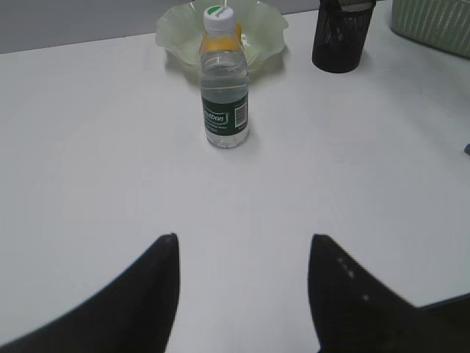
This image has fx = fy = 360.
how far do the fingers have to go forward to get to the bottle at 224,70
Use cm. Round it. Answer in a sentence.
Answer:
In the pointing direction, the distance still to close between the jaws and the bottle at 224,70 is 30 cm.
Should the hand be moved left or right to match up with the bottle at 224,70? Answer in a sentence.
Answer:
Horizontally, the bottle at 224,70 is offset from the gripper to the left.
